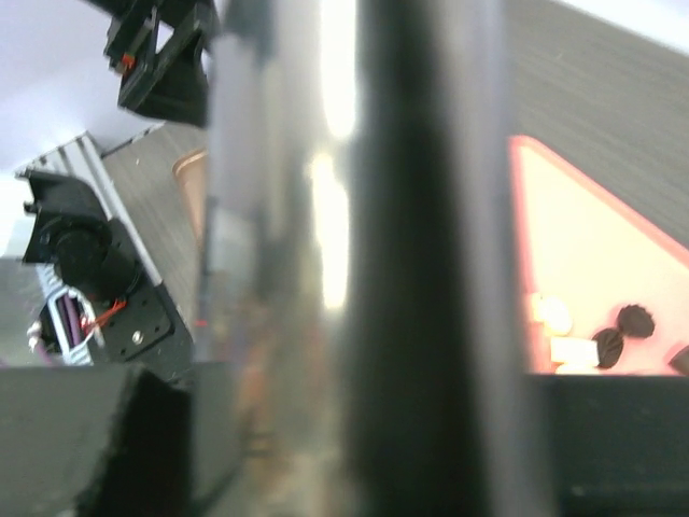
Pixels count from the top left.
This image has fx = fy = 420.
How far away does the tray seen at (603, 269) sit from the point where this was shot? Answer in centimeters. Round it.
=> about 41 cm
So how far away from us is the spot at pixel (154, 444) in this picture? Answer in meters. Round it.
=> about 0.03 m
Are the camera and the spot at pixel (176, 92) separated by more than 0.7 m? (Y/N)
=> N
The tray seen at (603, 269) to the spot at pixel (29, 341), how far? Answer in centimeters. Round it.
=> about 61 cm
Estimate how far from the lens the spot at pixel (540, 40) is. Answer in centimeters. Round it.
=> about 60 cm
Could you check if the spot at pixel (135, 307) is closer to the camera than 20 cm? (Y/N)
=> N
